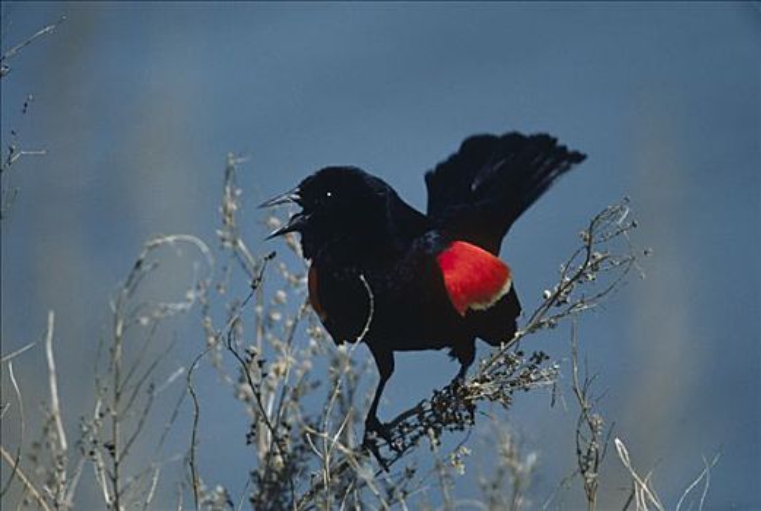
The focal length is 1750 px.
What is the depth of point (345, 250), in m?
0.785
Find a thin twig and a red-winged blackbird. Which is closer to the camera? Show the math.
Thin twig: at (54, 384), depth ≈ 68.7 cm
Red-winged blackbird: at (419, 250), depth ≈ 78.7 cm
Comparison: 68.7 < 78.7
Closer: thin twig
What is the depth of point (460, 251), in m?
0.788
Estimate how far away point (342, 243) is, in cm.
78.5
